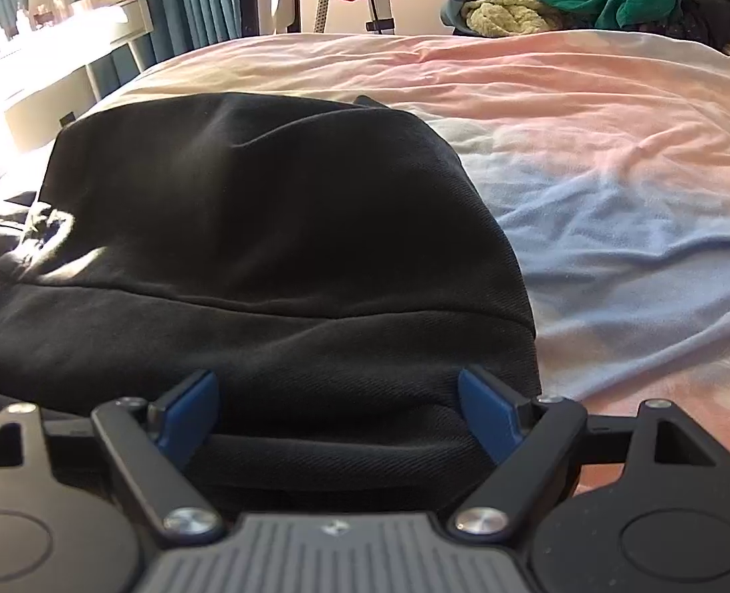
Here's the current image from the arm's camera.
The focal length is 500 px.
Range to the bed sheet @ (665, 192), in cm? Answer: 33.1
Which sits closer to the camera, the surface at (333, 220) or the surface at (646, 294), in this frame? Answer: surface at (333, 220)
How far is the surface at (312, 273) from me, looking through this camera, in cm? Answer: 21.2
